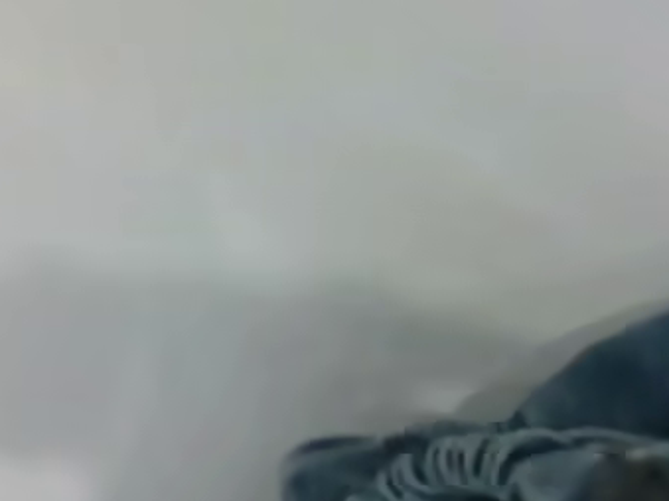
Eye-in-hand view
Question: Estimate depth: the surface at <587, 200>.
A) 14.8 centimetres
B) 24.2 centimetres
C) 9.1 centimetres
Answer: B

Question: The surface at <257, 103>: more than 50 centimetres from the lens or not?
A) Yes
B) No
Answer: B

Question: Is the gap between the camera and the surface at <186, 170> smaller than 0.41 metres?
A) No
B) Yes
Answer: B

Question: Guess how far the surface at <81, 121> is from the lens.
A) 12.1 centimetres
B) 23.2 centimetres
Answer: B

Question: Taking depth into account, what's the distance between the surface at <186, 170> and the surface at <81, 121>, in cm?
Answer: 2.1 centimetres

